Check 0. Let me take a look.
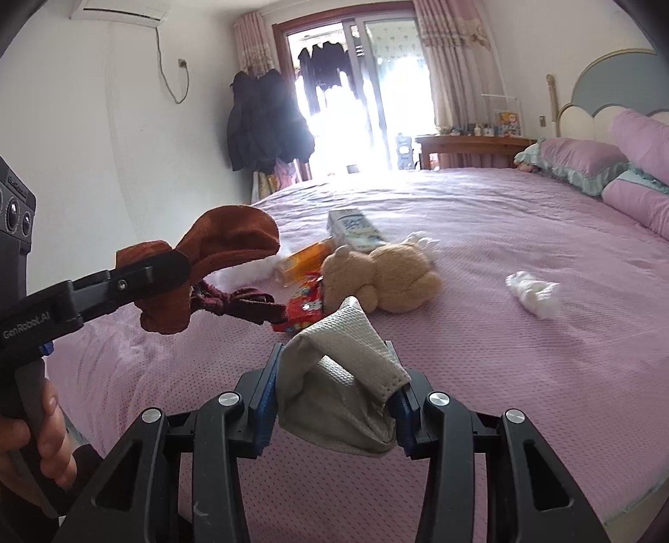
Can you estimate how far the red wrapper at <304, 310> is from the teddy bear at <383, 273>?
3.4 inches.

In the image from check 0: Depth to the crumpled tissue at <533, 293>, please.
8.2 inches.

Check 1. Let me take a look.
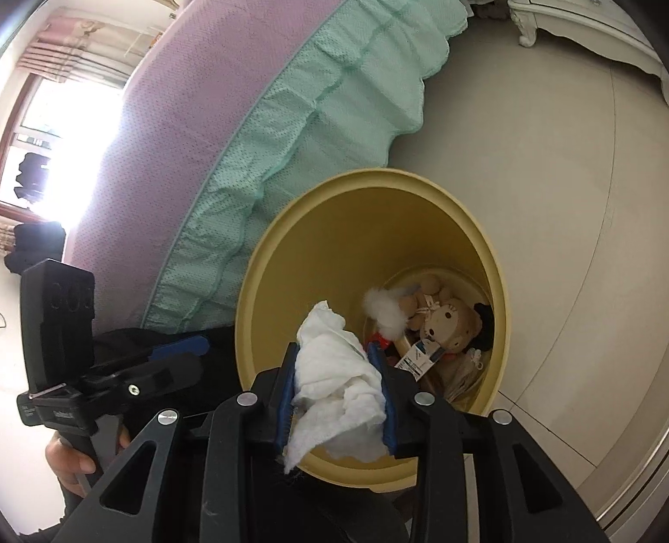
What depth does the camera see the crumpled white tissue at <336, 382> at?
3.6 inches.

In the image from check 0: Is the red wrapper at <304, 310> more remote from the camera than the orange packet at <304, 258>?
No.

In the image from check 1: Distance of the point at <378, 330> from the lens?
17.2 inches.

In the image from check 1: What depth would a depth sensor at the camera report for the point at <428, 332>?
15.0 inches.

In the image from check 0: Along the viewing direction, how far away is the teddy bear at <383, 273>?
10.2 inches.

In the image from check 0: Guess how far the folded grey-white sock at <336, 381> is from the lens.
3.6 inches.

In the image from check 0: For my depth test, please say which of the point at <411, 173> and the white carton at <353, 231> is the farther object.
The point at <411, 173>.

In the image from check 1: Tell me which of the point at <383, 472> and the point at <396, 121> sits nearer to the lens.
The point at <383, 472>.

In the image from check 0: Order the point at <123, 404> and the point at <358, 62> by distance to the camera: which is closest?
The point at <123, 404>.

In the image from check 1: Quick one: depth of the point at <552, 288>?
12.2 inches.

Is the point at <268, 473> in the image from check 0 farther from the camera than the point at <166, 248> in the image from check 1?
No.

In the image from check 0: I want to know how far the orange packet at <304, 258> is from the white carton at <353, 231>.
3.1 inches.

